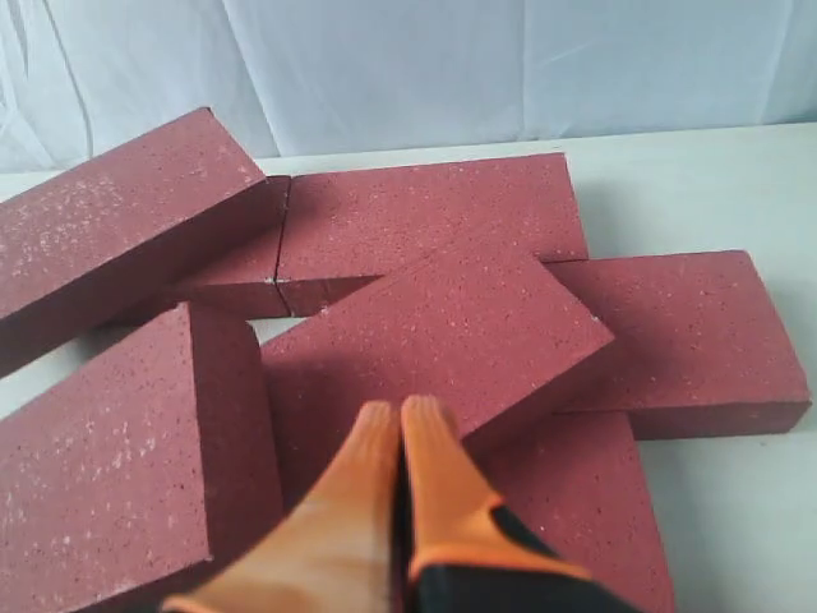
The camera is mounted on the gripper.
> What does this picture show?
Several red bricks lie in a loose pile on a pale surface, with an orange gripper reaching in from the bottom edge.
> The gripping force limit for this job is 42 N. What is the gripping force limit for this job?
The gripping force limit is 42 N.
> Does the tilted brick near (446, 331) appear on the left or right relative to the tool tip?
right
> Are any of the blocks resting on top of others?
Yes, some are.
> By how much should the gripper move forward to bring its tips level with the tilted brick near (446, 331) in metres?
0.246 m
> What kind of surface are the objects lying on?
A pale, flat surface.
